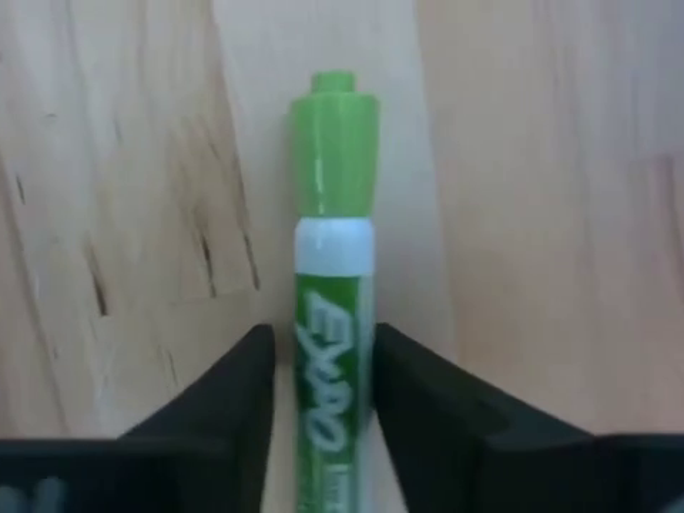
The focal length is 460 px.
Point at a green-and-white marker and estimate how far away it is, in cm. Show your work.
Pixel: (337, 113)
Edge pixels: (297, 292), (372, 292)
Apparent size = 372 − 297 = 75 px
Real size ≈ 1.4 cm
Distance = focal length × real size / apparent size = 460 × 1.4 / 75 = 8.6 cm
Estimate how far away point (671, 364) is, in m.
0.098
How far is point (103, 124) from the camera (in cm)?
8.9
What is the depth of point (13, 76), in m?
0.087
